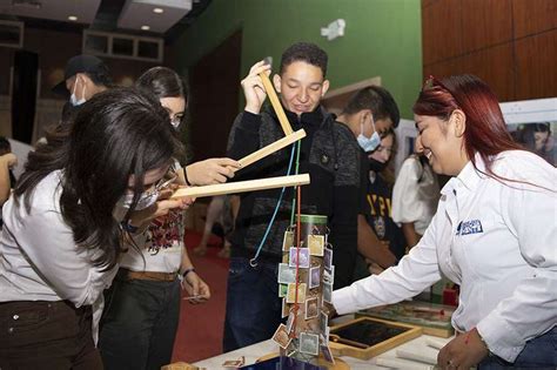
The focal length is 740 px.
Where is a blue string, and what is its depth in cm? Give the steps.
Pixel: (274, 214)
Opposite edges: (254, 266), (295, 145)
Apparent size = sqrt((295 - 254)**2 + (266 - 145)**2) = 128 px
True size ~ 40.7 cm
Distance from the camera = focal length * true size / apparent size = 740 * 40.7 / 128 = 235.3 cm
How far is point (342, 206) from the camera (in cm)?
241.0
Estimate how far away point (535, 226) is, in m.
1.862
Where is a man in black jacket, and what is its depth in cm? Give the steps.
Pixel: (315, 197)
Opposite edges: (259, 341), (313, 45)
Apparent size = sqrt((313 - 259)**2 + (341 - 45)**2) = 301 px
True size ~ 97.0 cm
Distance from the camera = focal length * true size / apparent size = 740 * 97.0 / 301 = 238.5 cm
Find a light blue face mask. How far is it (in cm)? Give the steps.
Pixel: (369, 141)
Opposite edges: (367, 152), (371, 116)
Apparent size = sqrt((371 - 367)**2 + (152 - 116)**2) = 36 px
True size ~ 15.6 cm
Distance from the camera = focal length * true size / apparent size = 740 * 15.6 / 36 = 320.7 cm
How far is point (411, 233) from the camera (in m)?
3.619
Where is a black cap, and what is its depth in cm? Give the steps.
Pixel: (78, 68)
Opposite edges: (52, 91), (95, 56)
Apparent size = sqrt((95 - 52)**2 + (91 - 56)**2) = 55 px
True size ~ 22.3 cm
Distance from the camera = focal length * true size / apparent size = 740 * 22.3 / 55 = 300.0 cm
